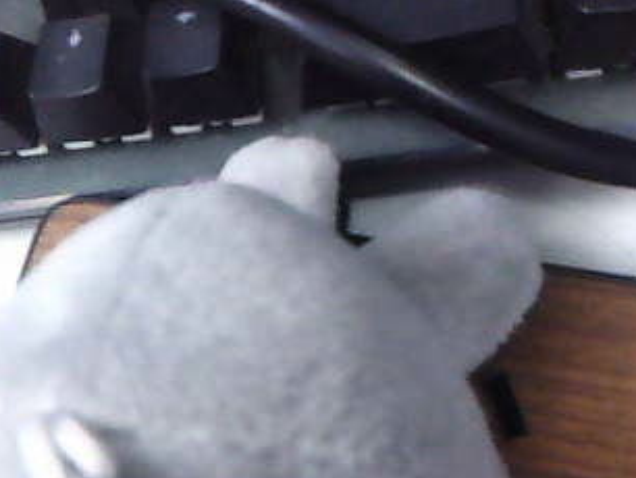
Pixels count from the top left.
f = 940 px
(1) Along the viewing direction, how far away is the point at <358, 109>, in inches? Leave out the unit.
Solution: 5.6
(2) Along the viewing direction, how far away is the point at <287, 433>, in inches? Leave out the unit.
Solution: 3.0
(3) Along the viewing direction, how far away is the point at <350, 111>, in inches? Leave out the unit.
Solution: 5.7
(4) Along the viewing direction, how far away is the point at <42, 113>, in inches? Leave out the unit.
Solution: 5.8
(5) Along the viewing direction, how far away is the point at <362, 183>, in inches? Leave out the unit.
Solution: 6.0
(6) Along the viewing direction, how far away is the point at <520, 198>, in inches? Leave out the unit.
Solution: 6.4
